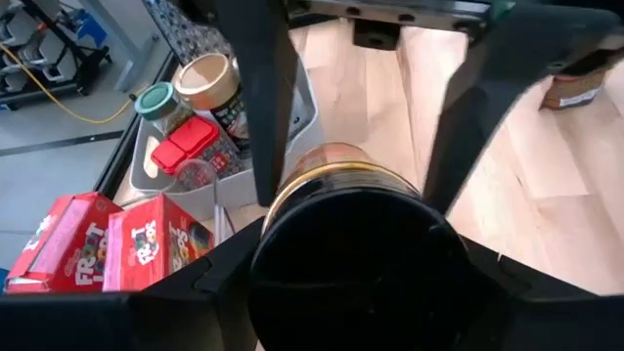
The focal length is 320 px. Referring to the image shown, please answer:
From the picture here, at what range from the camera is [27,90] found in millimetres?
2706

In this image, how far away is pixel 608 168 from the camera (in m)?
0.263

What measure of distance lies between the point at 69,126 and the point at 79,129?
0.139 metres

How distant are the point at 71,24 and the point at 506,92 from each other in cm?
369.4

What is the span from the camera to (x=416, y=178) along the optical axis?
310mm

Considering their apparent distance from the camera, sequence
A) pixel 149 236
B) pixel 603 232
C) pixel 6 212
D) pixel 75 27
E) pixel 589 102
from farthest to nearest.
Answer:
pixel 75 27, pixel 6 212, pixel 589 102, pixel 603 232, pixel 149 236

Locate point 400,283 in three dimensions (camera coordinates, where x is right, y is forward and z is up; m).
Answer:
(0.018, 0.063, -0.022)

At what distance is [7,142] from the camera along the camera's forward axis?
2.581 metres

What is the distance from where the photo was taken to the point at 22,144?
8.227 ft

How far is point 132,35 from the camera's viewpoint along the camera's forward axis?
288.5cm

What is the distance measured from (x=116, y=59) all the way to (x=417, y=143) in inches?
131.68

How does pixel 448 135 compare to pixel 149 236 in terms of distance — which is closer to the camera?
pixel 448 135

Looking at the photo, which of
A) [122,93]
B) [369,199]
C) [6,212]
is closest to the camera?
[369,199]

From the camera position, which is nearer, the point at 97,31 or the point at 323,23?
the point at 323,23

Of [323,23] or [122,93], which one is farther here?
[122,93]

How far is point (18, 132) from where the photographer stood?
2630 mm

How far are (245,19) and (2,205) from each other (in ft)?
9.408

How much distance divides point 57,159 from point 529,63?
9.351ft

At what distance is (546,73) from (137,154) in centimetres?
35.2

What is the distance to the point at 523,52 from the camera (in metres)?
0.093

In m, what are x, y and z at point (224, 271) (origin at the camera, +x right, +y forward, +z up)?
(-0.019, 0.068, -0.021)

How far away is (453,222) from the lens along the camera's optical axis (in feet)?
0.900

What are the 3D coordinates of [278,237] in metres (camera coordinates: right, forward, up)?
(-0.007, 0.064, -0.012)
